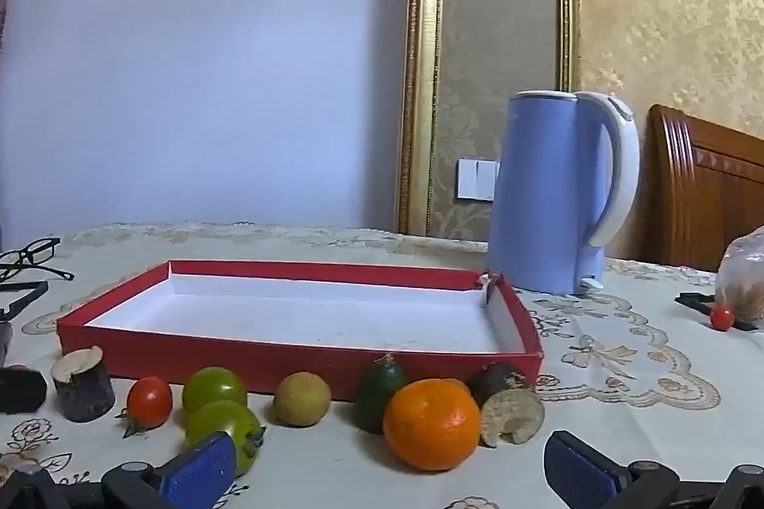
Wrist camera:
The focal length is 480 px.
Input: With only the camera's flash as light, would the green tomato @ 223,416 receive less flash light than the blue kettle?
Output: no
Input: If the camera turned away from the plastic bag @ 761,274 by mistake, from which edge of the view would the plastic bag @ 761,274 leave, left or right?
Output: right
Input: Does a tool sliding straight from the small red tomato @ 722,318 to the green tomato @ 223,416 move toward the image's left edge?
Output: yes
Input: Which way should the wrist shift in the image, left or right, to go from hovering above the green tomato @ 223,416 to hovering above the blue kettle?
Output: right
Input: If the blue kettle rolls and bumps the orange @ 433,419, does the orange @ 433,419 get pushed right or left as the camera sees it?
Output: left
Input: Which way would a fan aimed from the small red tomato @ 722,318 at the orange @ 433,419 push the air, left or right as seen by the camera?
Output: left
